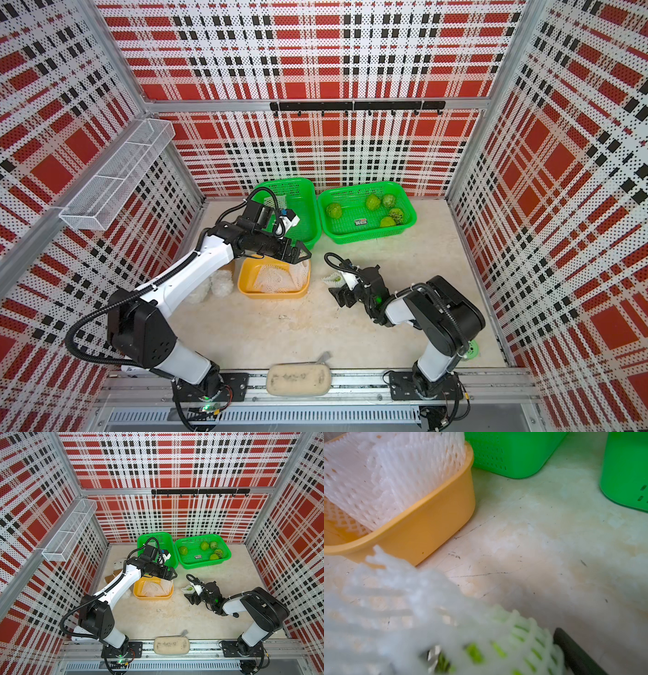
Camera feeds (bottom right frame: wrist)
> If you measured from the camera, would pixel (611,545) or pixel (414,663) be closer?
pixel (414,663)
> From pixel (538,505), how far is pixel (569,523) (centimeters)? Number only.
4
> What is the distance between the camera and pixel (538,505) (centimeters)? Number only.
19
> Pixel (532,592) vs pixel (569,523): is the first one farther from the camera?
no
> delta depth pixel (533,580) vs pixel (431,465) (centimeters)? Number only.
2
